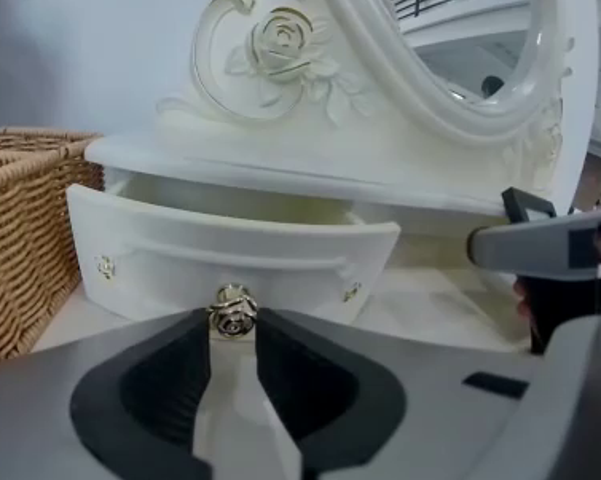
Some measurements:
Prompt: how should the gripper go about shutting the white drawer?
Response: push gently on the middle of its front so it slides in straight.

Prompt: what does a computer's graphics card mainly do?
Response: it does the work of rendering images and video so they can be shown on a screen.

Prompt: Okay, pixel [47, 69] versus the drawer at [228, 243]: which one's closer to the camera?
Response: The drawer at [228, 243]

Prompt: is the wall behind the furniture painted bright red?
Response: no, the wall is a pale bluish-grey colour.

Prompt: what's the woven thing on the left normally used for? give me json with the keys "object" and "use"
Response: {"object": "wicker basket", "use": "holding or storing things"}

Prompt: Is the gap between the camera and pixel [298, 11] smaller than 40 cm? Write 1 for yes and 0 for no.
Response: 1

